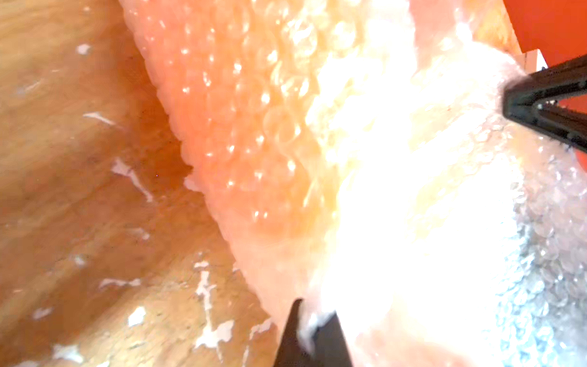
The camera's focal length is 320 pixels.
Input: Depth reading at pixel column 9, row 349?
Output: 115mm
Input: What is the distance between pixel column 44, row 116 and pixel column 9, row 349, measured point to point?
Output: 71mm
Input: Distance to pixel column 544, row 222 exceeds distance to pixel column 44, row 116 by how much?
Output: 63mm
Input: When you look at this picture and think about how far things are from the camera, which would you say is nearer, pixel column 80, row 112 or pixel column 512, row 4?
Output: pixel column 80, row 112
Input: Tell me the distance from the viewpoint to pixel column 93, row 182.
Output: 127mm
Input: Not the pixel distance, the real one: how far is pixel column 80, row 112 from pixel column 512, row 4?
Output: 595mm
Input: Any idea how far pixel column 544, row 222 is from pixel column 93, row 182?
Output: 227mm
